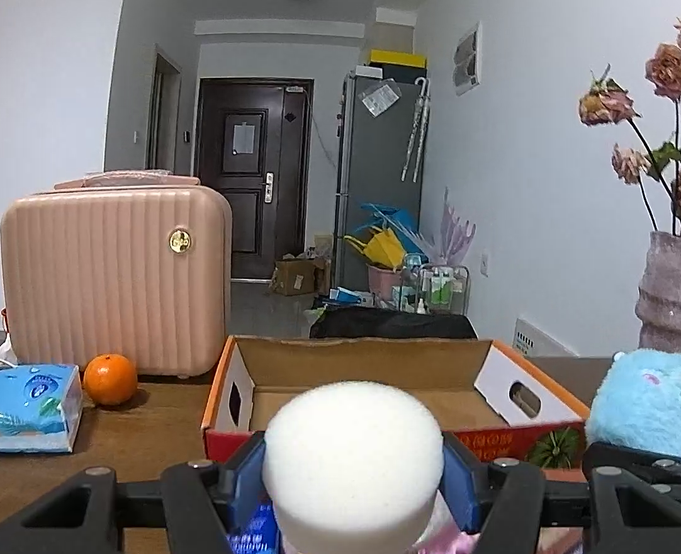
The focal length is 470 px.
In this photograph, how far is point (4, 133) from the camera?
91.14 inches

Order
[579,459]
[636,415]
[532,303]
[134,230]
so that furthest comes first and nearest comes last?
[532,303]
[134,230]
[579,459]
[636,415]

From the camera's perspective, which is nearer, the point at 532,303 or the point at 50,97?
the point at 532,303

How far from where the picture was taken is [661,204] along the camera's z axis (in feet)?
2.884

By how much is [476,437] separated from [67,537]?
32.4cm

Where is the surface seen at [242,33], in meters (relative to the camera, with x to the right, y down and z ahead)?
(-0.968, -2.413, 4.124)

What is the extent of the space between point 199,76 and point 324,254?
7.394 feet

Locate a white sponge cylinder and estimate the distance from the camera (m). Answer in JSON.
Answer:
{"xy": [352, 470], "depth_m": 0.111}

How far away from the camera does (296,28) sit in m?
4.120

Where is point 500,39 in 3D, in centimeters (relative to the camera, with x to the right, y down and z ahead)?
(68.4, -106.5, 180.6)

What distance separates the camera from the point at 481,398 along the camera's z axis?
55.4 centimetres

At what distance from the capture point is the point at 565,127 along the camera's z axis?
1320 millimetres

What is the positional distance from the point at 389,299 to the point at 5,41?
304.6 cm

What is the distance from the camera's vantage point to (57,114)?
2.351 m

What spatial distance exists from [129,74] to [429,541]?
3176 mm

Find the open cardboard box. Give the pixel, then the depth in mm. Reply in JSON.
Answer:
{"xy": [359, 363], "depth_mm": 552}

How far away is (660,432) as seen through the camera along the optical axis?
0.460 ft

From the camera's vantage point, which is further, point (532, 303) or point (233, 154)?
point (233, 154)

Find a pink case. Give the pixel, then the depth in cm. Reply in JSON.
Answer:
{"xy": [116, 278], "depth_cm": 51.2}

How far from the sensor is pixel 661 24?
81.2cm
